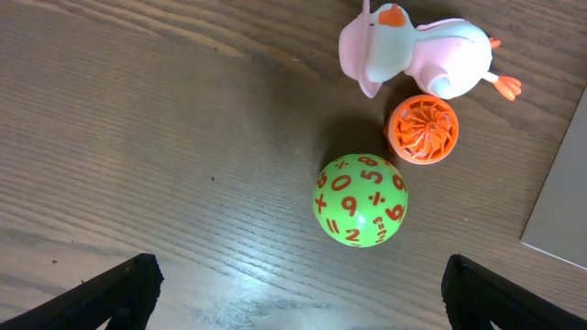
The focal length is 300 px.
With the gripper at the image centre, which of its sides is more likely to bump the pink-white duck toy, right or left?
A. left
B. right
B
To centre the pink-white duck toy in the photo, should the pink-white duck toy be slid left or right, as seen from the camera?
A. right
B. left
B
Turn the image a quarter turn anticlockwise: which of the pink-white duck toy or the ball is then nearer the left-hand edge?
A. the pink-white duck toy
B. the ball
A
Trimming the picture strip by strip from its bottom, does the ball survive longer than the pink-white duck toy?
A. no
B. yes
A
